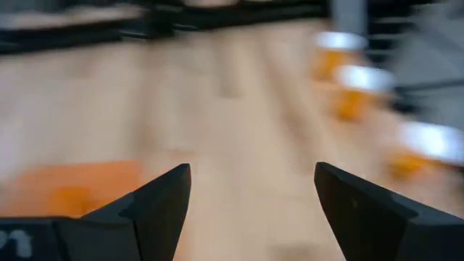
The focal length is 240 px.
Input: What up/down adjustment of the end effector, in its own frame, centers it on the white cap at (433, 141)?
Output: Move 3.2 cm down.
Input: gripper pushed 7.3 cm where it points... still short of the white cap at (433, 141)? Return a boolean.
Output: True
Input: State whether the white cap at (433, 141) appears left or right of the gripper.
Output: Confirmed: right.
